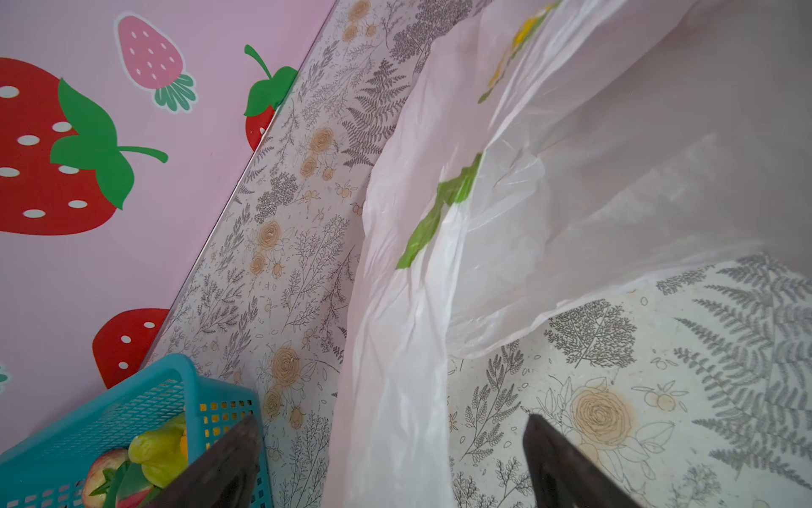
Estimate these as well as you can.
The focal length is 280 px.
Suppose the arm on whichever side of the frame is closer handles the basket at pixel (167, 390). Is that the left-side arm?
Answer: yes
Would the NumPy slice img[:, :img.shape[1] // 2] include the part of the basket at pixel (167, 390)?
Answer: yes
